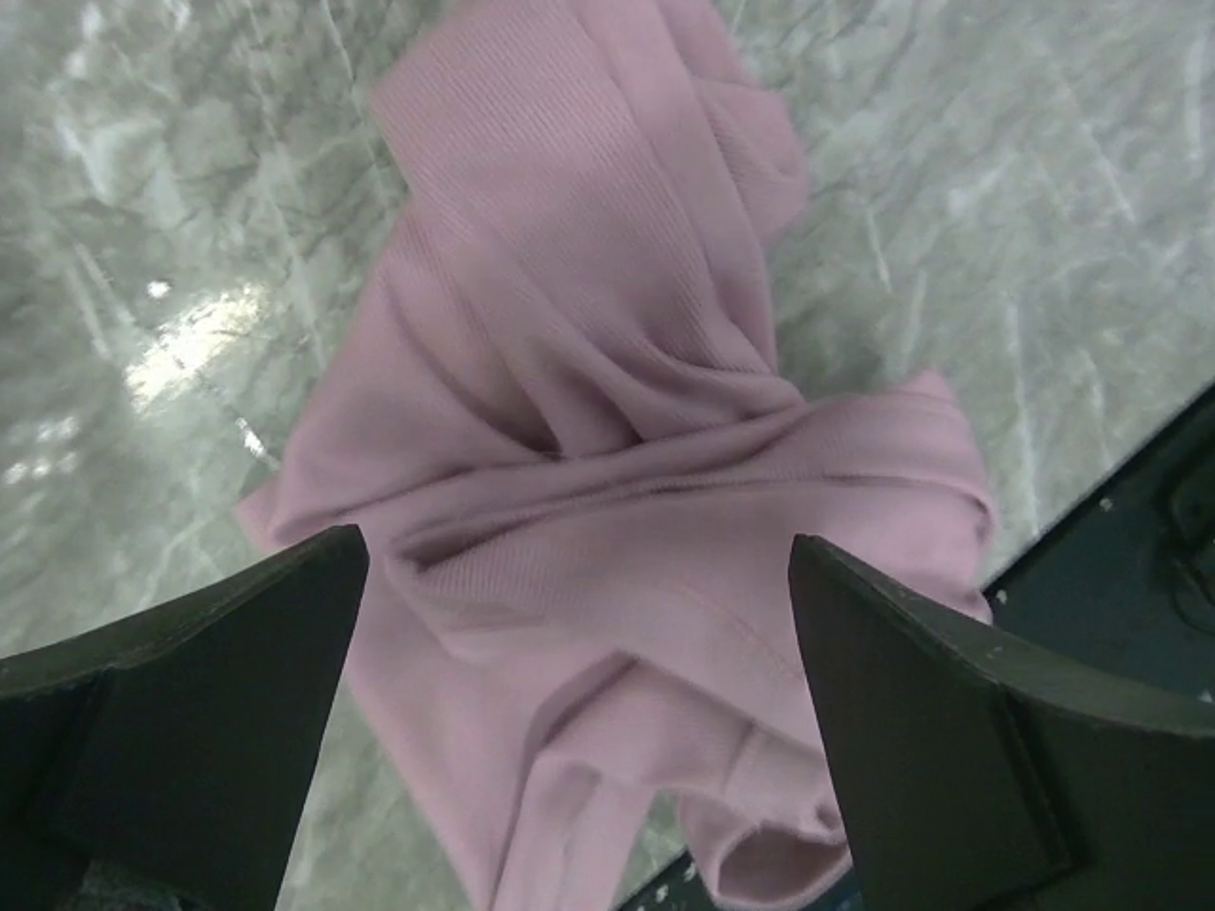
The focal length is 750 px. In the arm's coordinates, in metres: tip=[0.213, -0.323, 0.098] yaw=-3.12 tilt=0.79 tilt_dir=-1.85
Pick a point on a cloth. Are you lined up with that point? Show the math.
Cloth: at (562, 437)
Spot straight below the gripper: (526, 497)
Offset right in the picture ≈ 0.009 m
Offset up in the picture ≈ 0.017 m
Picture right, in the arm's axes = (cos(yaw), sin(yaw)) = (cos(-3.12), sin(-3.12)) = (-1.000, -0.022)
Picture up, in the arm's axes = (-sin(yaw), cos(yaw)) = (0.022, -1.000)
Move = offset right × picture right + offset up × picture up = 0.009 × (-1.000, -0.022) + 0.017 × (0.022, -1.000) = (-0.009, -0.017) m
New position = tip + move = (0.213, -0.323) + (-0.009, -0.017) = (0.204, -0.340) m
Distance to move = √((-0.009)² + (-0.017)²) = 0.019 m
Lined up (within 0.02 m)? 0.019 < 0.02, so yes
